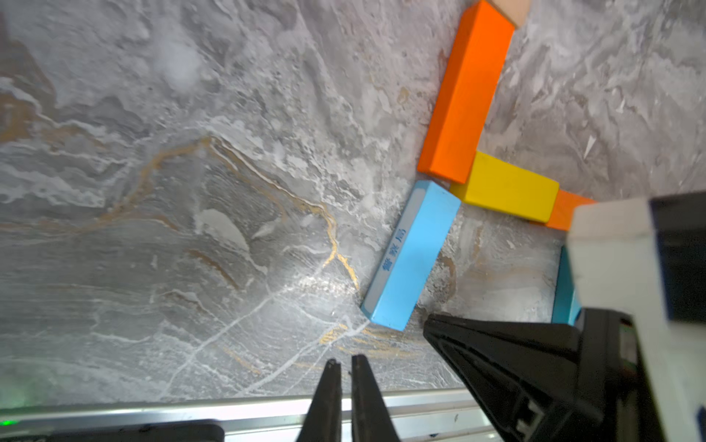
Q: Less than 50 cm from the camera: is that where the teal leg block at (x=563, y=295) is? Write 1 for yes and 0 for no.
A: 1
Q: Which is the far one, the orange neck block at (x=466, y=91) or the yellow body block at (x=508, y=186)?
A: The yellow body block is the more distant one.
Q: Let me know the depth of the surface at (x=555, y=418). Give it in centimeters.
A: It's roughly 11.1 cm from the lens.
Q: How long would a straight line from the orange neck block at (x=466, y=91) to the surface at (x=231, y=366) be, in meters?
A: 0.194 m
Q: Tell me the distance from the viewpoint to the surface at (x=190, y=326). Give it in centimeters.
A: I'd say 12.4 cm.
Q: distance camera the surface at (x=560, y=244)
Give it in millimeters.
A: About 227 mm.
